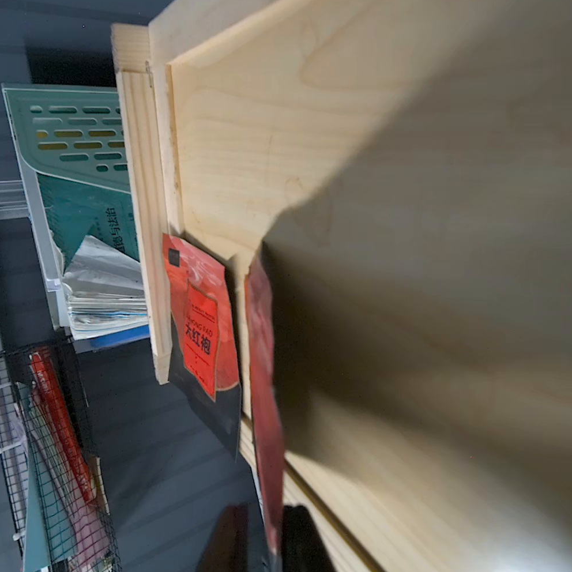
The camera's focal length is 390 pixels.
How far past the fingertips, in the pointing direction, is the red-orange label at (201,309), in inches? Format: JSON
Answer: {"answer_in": 4.2}
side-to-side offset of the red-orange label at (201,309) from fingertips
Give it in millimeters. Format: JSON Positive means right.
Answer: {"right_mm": -34}
